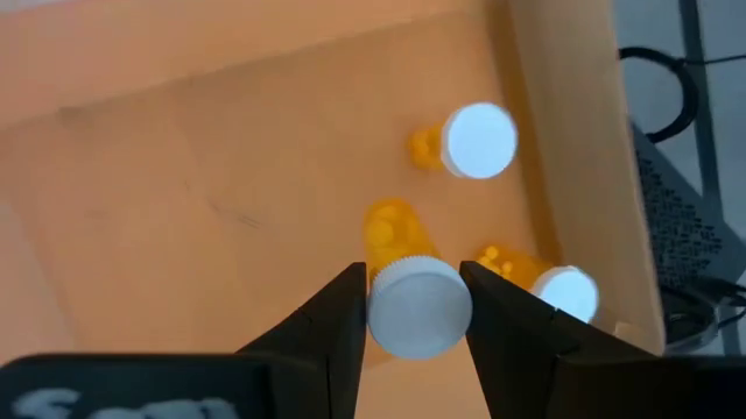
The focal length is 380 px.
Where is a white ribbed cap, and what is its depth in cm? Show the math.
Location: (565, 289)
Opposite edges: (541, 275), (598, 303)
Size in pixels = sqrt((598 - 541)^2 + (303 - 275)^2) = 64 px
True size: about 2.6 cm
Depth = focal length * true size / size in pixels = 380 * 2.6 / 64 = 15.4 cm
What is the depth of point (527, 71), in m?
0.18
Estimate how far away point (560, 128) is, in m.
0.17
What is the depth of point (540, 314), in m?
0.07
